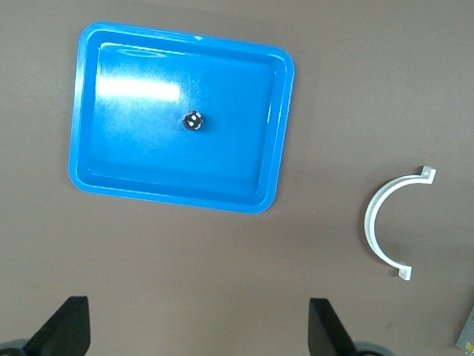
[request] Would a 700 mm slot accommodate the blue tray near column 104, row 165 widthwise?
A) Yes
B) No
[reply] A
